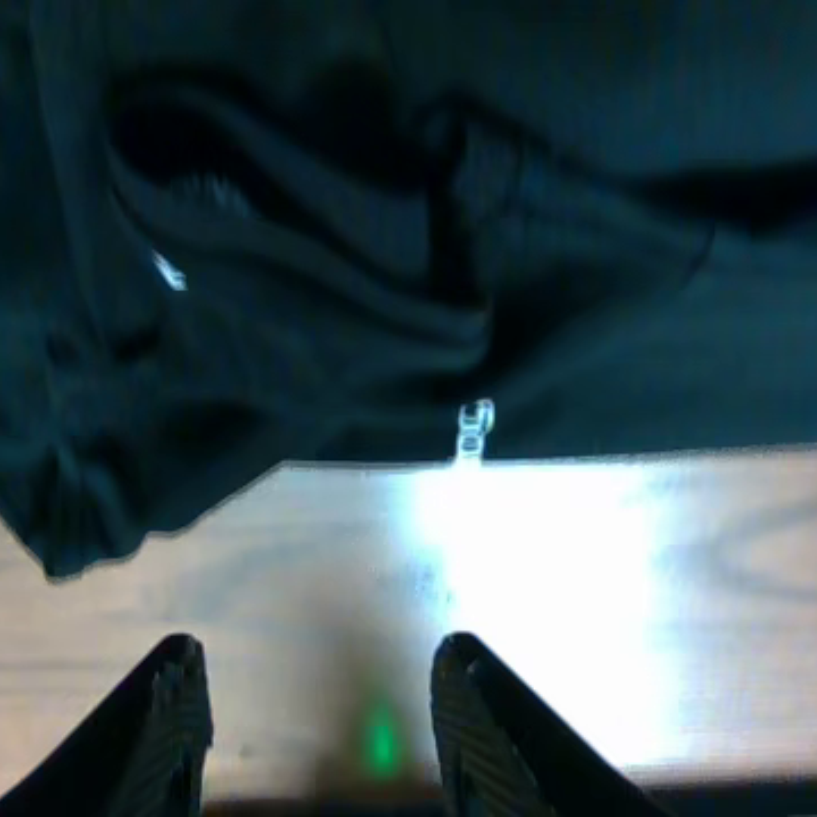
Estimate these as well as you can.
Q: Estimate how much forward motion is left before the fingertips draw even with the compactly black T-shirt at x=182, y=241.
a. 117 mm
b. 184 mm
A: a
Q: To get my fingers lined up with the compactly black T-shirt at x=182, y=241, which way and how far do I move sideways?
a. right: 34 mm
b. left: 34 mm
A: b
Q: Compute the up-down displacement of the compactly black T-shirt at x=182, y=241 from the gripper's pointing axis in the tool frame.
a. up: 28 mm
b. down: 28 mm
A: a
